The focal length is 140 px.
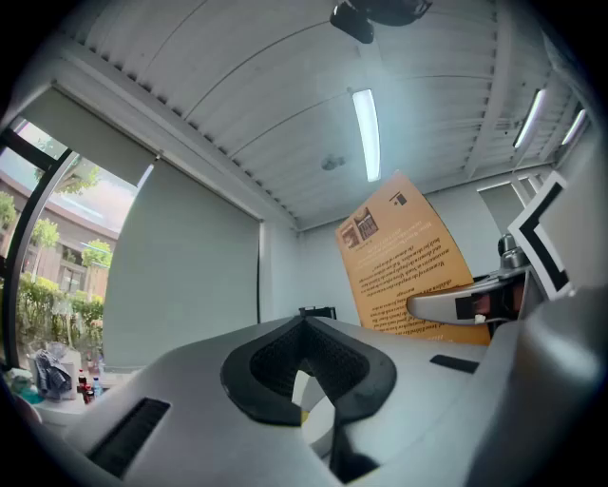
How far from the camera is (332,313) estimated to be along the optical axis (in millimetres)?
2429

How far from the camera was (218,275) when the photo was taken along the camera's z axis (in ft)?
4.972

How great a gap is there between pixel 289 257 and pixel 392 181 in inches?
104.24

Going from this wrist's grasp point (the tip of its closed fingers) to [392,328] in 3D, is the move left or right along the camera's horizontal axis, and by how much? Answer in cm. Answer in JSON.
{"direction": "right", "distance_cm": 9.3}

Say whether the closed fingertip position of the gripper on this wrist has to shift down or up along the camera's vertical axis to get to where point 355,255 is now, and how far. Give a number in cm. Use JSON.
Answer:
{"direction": "up", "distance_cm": 3.8}

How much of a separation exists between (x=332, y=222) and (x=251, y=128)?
8.102 feet

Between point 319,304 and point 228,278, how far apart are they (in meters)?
1.849

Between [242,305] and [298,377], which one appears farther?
[242,305]

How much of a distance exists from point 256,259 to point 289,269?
2.241 ft

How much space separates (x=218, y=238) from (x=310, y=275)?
6.536ft

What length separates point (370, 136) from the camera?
3.921ft

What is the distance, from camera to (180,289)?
41.47 inches

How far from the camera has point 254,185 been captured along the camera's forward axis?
6.824 feet

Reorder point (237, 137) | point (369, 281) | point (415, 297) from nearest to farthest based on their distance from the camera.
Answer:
point (415, 297)
point (369, 281)
point (237, 137)

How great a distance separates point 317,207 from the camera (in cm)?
302.4

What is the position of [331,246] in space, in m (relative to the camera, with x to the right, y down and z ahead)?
(0.565, 0.056, 3.096)

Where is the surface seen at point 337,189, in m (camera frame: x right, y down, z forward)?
(0.610, -1.027, 2.558)

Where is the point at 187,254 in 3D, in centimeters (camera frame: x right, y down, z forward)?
(-120.0, 10.4, 121.8)

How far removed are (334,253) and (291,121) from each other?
8.031ft

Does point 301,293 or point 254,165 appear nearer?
point 254,165

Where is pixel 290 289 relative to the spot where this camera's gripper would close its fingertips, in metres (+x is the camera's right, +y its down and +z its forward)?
(-0.275, 0.752, 2.353)

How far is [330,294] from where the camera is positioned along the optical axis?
2740mm

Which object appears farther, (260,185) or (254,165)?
(260,185)

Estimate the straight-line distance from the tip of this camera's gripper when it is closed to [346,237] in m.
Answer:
0.133

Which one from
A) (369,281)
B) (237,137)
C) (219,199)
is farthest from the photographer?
(219,199)

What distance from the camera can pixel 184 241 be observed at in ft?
3.990

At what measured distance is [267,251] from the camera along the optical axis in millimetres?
2272
